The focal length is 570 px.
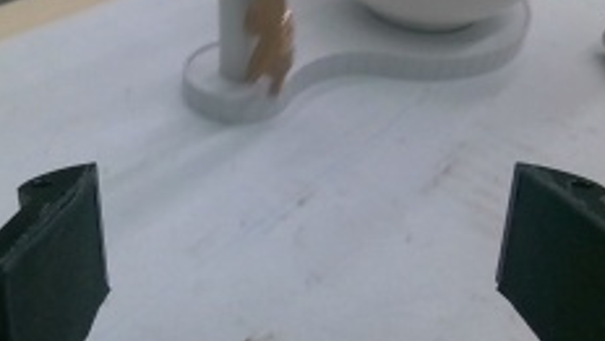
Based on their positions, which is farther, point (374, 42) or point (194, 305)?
point (374, 42)

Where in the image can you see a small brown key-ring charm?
[269, 19]

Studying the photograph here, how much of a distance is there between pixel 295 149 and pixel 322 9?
0.119 meters

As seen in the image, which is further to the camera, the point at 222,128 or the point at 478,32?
the point at 478,32

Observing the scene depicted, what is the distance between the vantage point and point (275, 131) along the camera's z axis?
285 millimetres

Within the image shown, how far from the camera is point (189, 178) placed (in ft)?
0.839

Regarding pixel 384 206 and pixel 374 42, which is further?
pixel 374 42

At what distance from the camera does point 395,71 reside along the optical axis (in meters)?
0.328

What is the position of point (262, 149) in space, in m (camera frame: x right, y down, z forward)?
(-0.020, -0.010, 0.274)

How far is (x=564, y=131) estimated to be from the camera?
311 millimetres

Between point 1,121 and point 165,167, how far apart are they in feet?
0.297

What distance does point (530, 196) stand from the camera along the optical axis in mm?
103

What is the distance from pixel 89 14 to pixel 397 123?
20.6 cm

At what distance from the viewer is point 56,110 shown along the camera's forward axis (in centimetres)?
28.1

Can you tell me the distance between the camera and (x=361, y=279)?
22.5 cm

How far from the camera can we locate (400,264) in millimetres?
232

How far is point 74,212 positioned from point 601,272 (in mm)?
80

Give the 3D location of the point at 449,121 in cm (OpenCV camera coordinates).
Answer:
(7.7, -2.6, 30.7)
